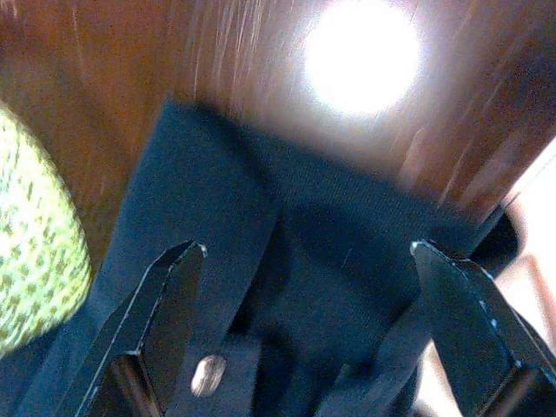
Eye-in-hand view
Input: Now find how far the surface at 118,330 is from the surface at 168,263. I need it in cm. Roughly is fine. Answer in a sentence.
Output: The surface at 168,263 and the surface at 118,330 are 2 centimetres apart.
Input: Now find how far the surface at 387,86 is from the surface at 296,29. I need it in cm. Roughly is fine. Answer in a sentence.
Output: The surface at 296,29 and the surface at 387,86 are 4 centimetres apart.
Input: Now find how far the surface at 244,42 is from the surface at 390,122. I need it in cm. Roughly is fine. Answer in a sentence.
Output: The surface at 390,122 and the surface at 244,42 are 6 centimetres apart.
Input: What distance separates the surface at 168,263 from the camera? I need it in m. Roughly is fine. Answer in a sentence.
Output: From the lens, the surface at 168,263 is about 0.09 metres away.
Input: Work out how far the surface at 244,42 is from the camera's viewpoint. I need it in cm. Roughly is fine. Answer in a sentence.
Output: The camera sees the surface at 244,42 at a depth of 14 centimetres.
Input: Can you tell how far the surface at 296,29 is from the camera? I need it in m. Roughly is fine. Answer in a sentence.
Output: The camera sees the surface at 296,29 at a depth of 0.13 metres.
